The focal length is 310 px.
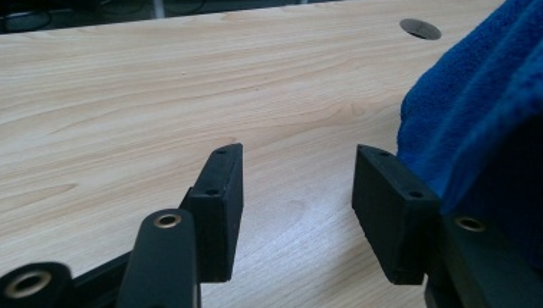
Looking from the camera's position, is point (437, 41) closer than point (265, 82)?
No

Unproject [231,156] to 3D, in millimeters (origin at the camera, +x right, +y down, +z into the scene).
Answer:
(-12, 1, 97)

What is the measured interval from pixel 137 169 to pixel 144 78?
0.091 m

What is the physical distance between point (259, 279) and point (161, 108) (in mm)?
139

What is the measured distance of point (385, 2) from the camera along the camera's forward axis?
1.339 ft

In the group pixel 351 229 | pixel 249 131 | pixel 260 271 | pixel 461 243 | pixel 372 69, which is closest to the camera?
pixel 461 243

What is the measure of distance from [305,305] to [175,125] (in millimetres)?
140

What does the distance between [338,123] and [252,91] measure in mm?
73

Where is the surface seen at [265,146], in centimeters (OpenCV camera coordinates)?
(-0.5, -0.5, 21.3)

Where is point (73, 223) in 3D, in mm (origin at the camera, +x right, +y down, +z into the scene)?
(-103, 36, 160)

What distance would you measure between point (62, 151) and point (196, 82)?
4.18 inches

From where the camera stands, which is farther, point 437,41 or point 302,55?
point 437,41

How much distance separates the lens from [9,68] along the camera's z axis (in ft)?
0.757

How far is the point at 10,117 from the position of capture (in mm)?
200

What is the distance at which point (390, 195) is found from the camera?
3.09 inches

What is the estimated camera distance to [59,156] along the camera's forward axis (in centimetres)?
18.6

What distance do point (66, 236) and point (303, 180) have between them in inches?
5.24

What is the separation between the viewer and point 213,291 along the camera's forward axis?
0.148 m

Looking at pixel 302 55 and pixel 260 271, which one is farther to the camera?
pixel 302 55

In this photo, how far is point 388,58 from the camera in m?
0.313

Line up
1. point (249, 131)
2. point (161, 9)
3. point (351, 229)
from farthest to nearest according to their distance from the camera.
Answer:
point (161, 9)
point (249, 131)
point (351, 229)

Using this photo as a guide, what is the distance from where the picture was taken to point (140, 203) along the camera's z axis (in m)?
0.173

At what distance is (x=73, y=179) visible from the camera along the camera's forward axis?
0.177 m
